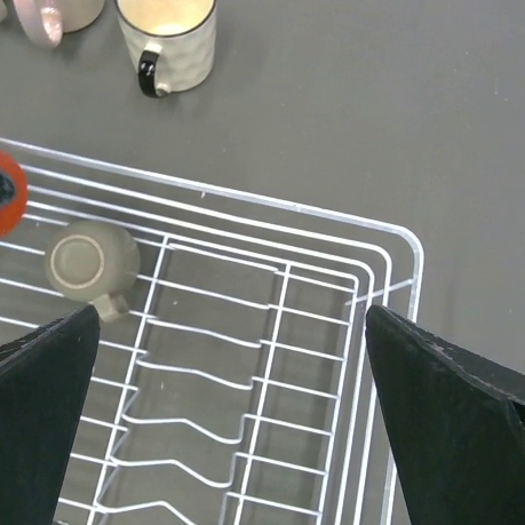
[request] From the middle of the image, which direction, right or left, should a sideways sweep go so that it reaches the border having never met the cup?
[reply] Right.
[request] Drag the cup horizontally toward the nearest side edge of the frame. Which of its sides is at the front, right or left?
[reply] Left.
